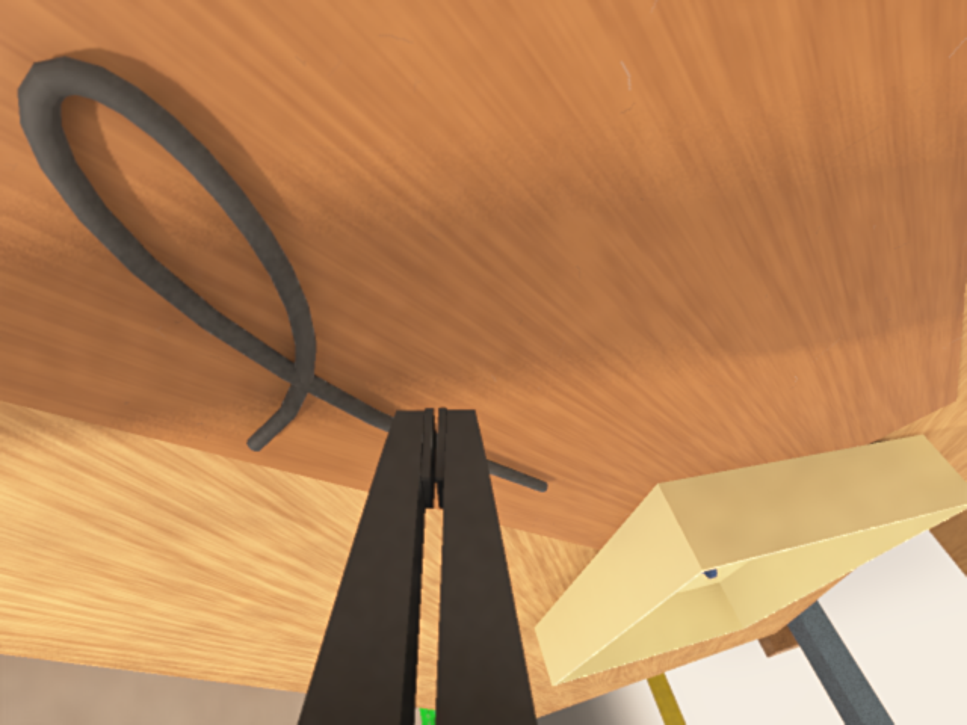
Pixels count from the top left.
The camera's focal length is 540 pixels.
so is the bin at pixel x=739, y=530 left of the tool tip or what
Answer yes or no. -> No.
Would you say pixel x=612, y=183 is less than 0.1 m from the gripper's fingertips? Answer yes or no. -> Yes.
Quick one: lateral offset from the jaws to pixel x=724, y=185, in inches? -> 3.1 in to the right.
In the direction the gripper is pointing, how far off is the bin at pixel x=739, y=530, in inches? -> Roughly 1.8 in.
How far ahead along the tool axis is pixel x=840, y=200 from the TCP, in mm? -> Roughly 64 mm.
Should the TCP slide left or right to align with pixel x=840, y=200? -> Right.
